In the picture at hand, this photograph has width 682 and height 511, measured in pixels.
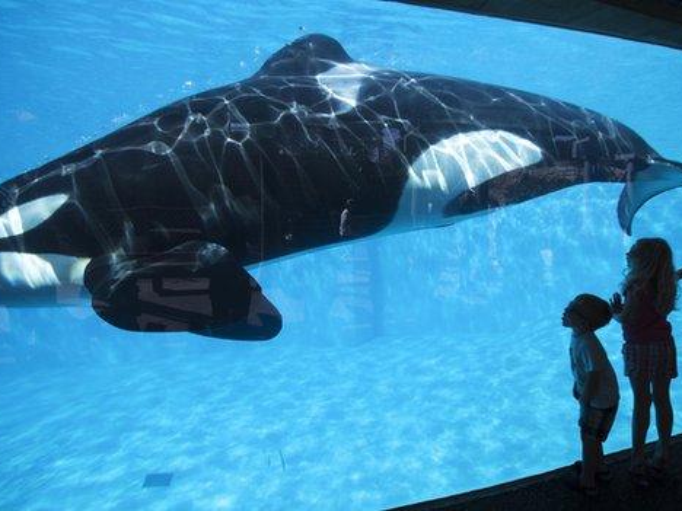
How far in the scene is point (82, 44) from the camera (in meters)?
16.9

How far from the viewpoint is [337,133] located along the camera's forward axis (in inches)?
199

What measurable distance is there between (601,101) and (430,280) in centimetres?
3321

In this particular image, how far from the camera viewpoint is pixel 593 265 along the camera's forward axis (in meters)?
20.1

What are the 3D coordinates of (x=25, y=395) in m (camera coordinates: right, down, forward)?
(-13.15, 5.83, 20.01)

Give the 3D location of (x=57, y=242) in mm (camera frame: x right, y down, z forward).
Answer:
(-2624, -121, 4446)

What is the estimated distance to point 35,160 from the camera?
757 inches

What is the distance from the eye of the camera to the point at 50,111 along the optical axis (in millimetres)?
20293

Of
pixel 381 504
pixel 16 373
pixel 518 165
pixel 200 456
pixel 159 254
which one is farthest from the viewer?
pixel 16 373

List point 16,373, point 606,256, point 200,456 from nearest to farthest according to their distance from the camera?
point 200,456 < point 606,256 < point 16,373

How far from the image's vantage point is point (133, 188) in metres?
4.36

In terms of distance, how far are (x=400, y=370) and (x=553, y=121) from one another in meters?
10.7

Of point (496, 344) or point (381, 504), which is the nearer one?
point (381, 504)

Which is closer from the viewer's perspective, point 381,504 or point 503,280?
point 381,504

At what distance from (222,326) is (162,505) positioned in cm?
545

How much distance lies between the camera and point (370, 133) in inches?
204

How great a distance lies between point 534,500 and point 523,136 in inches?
159

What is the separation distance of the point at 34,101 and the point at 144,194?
19567 millimetres

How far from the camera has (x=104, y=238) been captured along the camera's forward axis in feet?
14.2

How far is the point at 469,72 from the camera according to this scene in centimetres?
2799

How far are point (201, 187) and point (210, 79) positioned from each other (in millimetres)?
20579

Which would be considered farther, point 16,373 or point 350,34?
point 16,373

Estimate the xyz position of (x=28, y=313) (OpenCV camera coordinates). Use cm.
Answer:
(-1635, 305, 2511)
